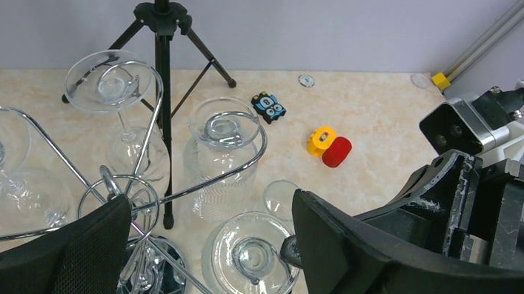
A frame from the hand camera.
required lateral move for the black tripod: left
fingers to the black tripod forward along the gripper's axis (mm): 321
